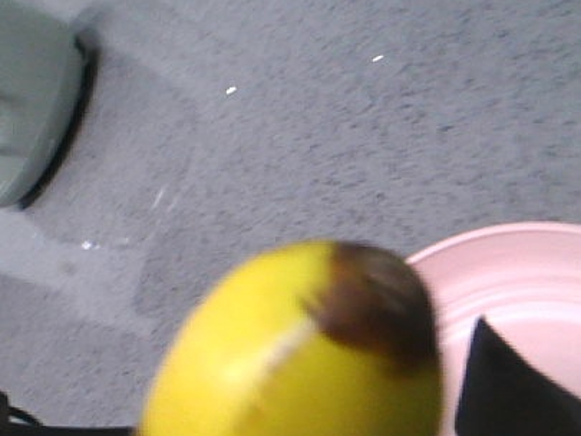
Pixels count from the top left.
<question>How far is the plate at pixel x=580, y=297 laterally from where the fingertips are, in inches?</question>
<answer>4.8in to the right</answer>
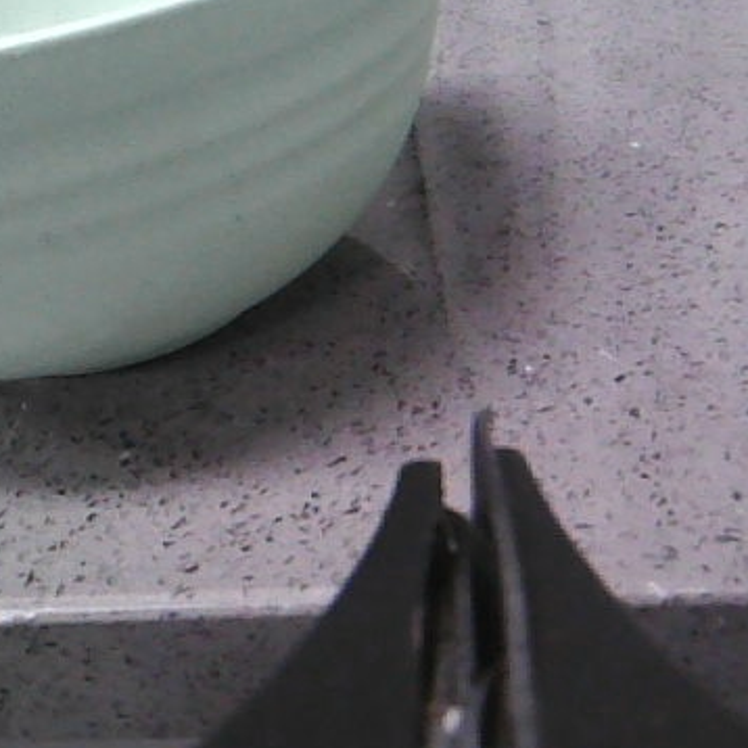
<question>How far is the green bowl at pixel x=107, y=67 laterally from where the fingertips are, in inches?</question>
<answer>2.1in to the left</answer>
